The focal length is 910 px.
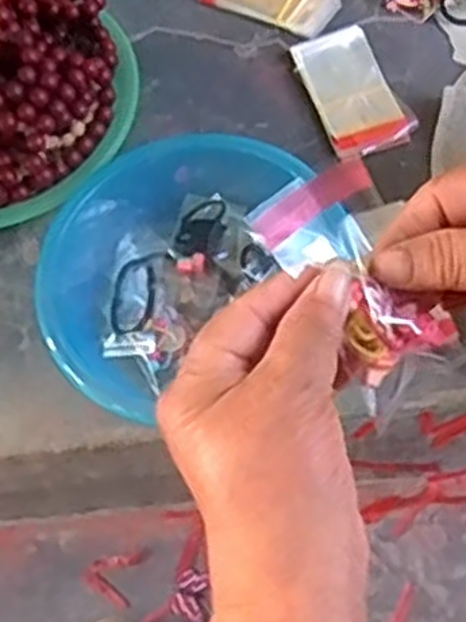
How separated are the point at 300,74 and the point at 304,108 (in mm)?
32

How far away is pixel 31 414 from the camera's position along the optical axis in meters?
0.704

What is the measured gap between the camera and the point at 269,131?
0.785m

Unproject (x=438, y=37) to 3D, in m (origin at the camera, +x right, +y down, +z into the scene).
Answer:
(0.187, -0.249, 0.807)

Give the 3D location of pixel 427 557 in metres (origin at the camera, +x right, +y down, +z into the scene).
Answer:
(0.173, 0.219, 0.795)

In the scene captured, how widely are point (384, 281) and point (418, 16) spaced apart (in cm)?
55.4

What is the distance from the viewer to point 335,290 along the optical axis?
1.075 feet

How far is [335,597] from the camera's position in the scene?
27.9cm

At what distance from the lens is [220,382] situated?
0.310 meters

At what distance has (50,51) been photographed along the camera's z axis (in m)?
0.707

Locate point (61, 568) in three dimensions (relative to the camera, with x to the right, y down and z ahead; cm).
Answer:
(-15.3, 23.3, 83.8)

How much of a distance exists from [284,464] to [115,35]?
0.559m

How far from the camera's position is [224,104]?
808 mm

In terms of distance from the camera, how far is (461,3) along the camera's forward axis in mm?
806

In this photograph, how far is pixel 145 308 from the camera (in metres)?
0.692

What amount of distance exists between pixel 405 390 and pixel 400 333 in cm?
32.7
